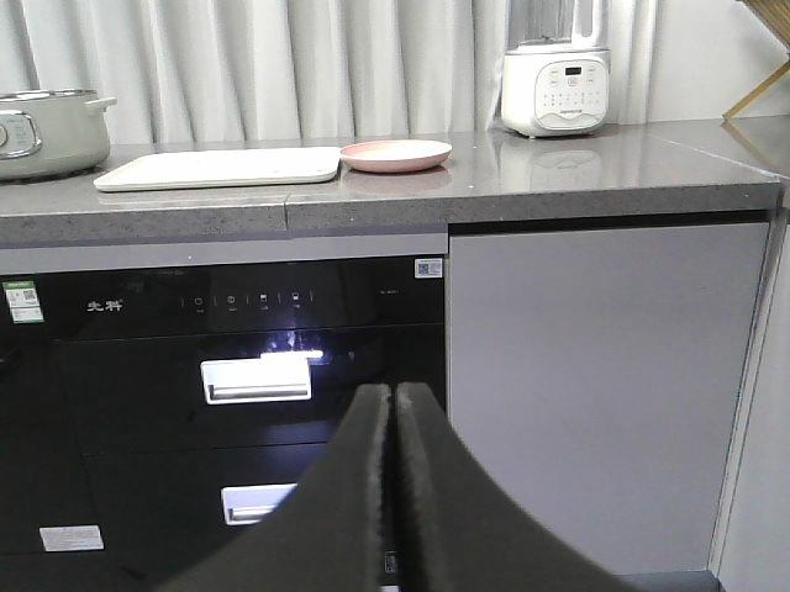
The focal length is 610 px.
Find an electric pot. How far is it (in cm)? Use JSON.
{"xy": [53, 130], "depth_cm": 102.2}
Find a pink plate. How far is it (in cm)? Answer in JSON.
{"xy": [352, 154], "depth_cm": 109.2}
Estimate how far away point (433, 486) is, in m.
0.080
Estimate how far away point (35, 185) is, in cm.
100.9
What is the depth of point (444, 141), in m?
1.320
